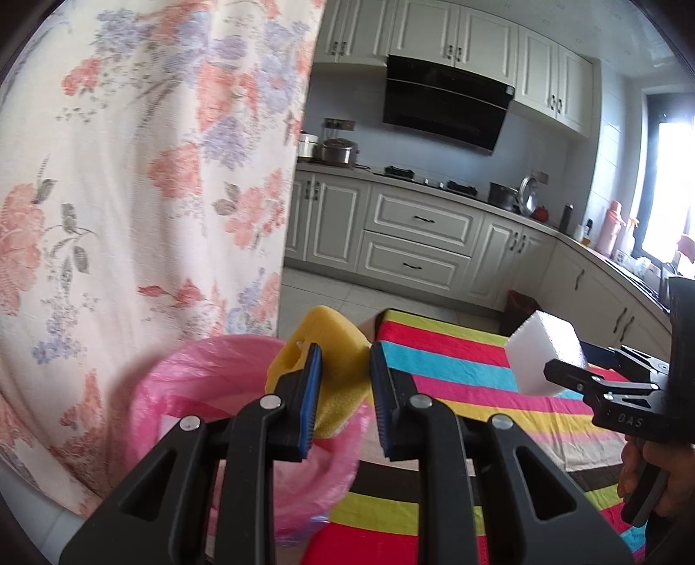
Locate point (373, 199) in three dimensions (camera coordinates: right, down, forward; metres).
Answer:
(0.179, -0.552, 1.640)

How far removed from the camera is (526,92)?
116.7 cm

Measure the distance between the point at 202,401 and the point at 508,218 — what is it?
1790mm

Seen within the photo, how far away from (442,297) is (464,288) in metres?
0.166

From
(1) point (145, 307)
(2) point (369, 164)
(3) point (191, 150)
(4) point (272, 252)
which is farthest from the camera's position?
(2) point (369, 164)

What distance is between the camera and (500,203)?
1475mm

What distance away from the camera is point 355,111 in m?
1.867

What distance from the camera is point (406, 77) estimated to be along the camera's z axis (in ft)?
4.660

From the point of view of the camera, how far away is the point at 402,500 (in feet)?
0.737

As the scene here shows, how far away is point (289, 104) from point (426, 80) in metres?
1.595

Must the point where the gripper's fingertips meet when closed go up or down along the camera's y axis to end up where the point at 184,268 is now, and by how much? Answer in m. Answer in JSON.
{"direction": "up", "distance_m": 0.057}

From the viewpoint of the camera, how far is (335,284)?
192.5 cm

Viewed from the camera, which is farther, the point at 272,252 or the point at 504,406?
the point at 272,252

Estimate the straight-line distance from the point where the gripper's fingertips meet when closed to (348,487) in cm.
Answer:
15.0

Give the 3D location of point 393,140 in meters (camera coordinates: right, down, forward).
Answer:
(0.385, -1.167, 1.896)

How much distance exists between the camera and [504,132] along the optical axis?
160.3cm

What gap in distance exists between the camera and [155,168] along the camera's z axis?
0.211 m

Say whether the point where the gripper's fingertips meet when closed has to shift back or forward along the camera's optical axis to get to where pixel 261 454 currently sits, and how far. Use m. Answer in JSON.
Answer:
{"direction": "back", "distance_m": 0.078}

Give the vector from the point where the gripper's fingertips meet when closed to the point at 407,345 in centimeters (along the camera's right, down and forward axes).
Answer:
(11.3, 7.5, 34.6)

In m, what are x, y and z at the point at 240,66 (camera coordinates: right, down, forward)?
(-0.150, -0.315, 0.264)

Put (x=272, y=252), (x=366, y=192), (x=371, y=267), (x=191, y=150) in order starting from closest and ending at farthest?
(x=191, y=150) < (x=272, y=252) < (x=366, y=192) < (x=371, y=267)

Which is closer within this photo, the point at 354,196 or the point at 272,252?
the point at 272,252

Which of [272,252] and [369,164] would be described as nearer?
[272,252]

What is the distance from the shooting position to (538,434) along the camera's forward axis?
0.976ft

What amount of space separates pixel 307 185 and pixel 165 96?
160.3cm

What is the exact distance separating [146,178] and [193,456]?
283 mm

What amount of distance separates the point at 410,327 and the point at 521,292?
1.564 meters
